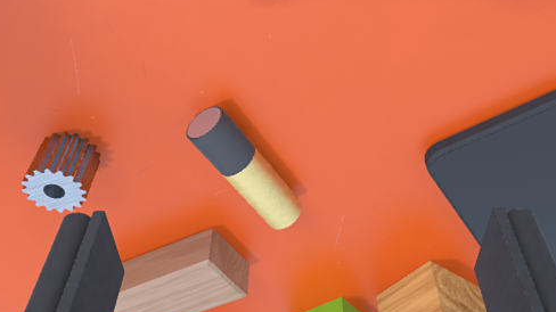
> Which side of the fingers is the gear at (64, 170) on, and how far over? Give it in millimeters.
left: 95
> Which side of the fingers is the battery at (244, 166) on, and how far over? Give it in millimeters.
left: 22
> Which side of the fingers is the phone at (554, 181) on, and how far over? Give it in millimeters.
right: 117
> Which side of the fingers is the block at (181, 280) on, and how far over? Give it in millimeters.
left: 57
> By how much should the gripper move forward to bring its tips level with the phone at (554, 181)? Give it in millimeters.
101
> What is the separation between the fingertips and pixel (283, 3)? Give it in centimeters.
10.8
